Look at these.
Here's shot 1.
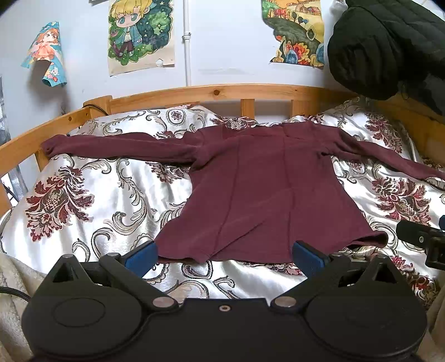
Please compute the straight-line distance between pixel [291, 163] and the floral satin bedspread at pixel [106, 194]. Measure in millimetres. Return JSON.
{"result_mm": 400}

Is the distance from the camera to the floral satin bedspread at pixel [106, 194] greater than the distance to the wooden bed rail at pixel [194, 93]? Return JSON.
{"result": false}

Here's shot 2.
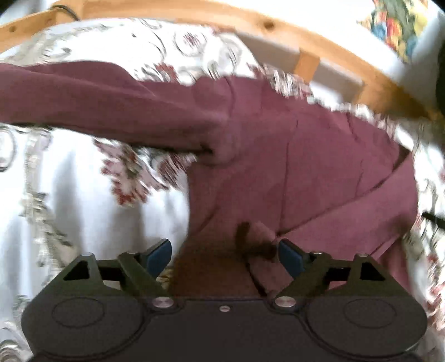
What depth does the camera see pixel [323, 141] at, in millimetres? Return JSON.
{"result_mm": 266}

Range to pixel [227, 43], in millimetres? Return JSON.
{"result_mm": 270}

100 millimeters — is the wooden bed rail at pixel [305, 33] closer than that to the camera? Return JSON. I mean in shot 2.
{"result": false}

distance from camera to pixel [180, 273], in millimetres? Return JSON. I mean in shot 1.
{"result_mm": 259}

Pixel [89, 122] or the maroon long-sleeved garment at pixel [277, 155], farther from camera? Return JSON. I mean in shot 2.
{"result": "maroon long-sleeved garment at pixel [277, 155]"}

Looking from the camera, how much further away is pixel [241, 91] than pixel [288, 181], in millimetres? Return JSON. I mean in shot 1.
{"result_mm": 202}

